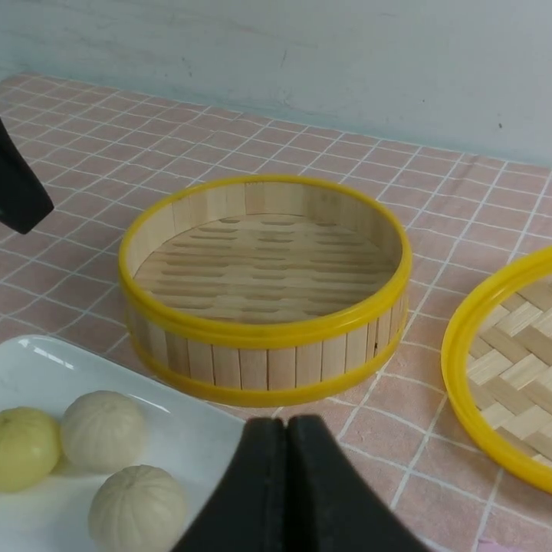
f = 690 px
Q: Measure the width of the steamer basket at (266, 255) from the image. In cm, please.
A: 19.6 centimetres.
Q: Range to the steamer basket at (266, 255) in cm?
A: 58.9 centimetres.
